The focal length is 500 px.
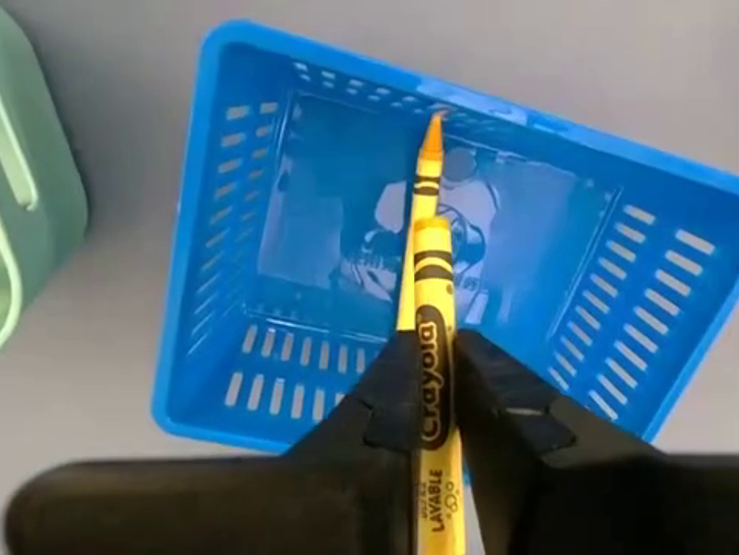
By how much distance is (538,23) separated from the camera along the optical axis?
157 millimetres

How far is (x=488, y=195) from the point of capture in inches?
6.99

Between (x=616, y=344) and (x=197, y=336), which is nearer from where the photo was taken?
(x=197, y=336)

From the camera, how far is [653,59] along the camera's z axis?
6.38 inches

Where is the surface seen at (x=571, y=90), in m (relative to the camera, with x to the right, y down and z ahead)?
(0.069, -0.063, 0.165)

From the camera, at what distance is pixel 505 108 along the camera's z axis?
0.369 ft

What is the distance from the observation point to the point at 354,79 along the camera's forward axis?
0.12m

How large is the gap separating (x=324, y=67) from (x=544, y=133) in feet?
0.18

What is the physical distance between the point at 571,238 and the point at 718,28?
82 millimetres

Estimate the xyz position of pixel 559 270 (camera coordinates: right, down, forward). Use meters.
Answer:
(0.073, -0.003, 0.190)

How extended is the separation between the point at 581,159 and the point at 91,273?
0.572 feet

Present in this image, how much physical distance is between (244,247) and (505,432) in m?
0.12

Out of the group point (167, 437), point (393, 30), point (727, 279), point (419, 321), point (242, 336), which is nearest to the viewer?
point (419, 321)

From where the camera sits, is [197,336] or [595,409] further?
[595,409]

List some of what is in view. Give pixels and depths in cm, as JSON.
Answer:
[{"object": "gold-orange crayon", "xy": [424, 315], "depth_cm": 10.3}, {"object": "blue basket", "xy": [667, 262], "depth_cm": 15.4}]

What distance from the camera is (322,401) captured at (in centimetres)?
17.0

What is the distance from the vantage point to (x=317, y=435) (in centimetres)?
6.3

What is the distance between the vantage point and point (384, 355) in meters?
0.09
